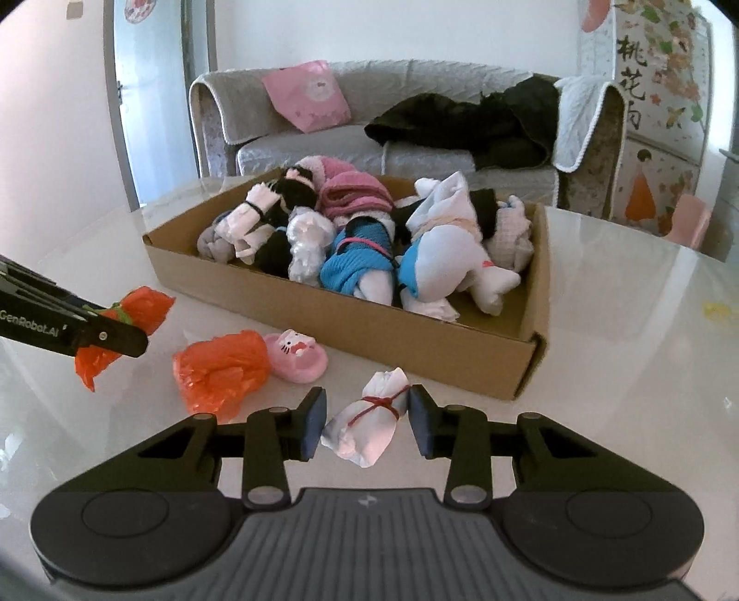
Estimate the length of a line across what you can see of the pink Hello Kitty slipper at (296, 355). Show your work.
Real span: about 3.4 cm
Opposite edges: (290, 329), (304, 384)
Span in pixels = sqrt((304 - 290)^2 + (384 - 329)^2) = 57 px
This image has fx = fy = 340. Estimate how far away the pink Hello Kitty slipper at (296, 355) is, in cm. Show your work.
Distance = focal length * real span / span in pixels = 340 * 3.4 / 57 = 20.3 cm
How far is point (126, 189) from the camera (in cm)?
125.4
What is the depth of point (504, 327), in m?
0.231
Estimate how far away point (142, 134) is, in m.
1.776
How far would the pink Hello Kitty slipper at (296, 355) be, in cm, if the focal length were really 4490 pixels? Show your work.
Distance = focal length * real span / span in pixels = 4490 * 3.4 / 57 = 267.8 cm
